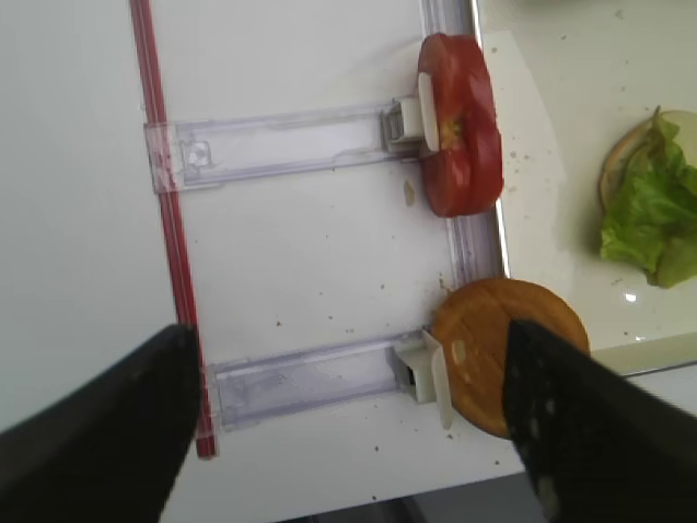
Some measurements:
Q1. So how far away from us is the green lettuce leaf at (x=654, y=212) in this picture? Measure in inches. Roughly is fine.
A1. approximately 12 in

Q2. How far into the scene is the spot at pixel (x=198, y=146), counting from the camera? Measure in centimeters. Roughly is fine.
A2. approximately 30 cm

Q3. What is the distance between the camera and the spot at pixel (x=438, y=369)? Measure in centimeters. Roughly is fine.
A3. approximately 29 cm

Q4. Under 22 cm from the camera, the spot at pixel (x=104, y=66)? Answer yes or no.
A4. no

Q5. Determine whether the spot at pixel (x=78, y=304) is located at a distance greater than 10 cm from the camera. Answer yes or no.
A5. yes

